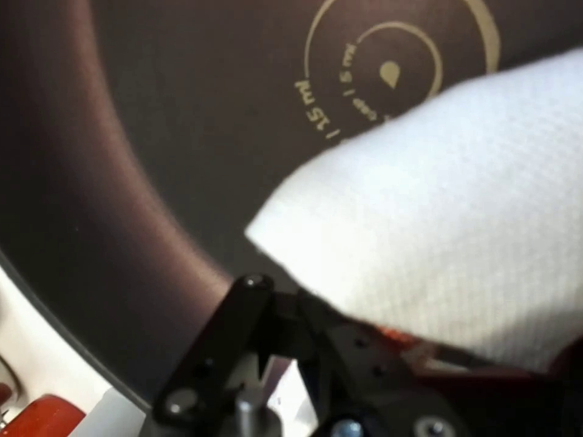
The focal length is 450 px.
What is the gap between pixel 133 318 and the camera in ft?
0.803

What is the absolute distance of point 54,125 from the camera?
217 mm

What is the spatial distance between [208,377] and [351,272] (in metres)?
0.043

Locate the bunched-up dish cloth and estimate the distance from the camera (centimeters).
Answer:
(469, 213), 10.7 centimeters

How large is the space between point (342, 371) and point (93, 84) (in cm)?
18.1

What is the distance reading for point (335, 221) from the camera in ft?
0.392

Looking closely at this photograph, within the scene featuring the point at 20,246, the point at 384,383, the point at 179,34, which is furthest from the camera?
the point at 20,246

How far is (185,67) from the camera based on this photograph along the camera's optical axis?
0.194m

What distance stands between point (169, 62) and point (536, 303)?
0.169 metres

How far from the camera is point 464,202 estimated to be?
0.107 m

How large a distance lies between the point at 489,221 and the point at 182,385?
0.261ft

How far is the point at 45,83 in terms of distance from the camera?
20.8 centimetres

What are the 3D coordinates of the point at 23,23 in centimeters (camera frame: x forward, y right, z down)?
(19.3, -11.2, -8.2)

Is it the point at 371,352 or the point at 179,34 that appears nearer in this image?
the point at 371,352

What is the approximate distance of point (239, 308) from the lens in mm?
122

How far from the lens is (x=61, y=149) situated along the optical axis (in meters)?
0.222

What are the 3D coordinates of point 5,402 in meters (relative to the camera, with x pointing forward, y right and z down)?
(0.401, -0.250, 0.161)

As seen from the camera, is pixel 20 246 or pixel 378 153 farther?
pixel 20 246
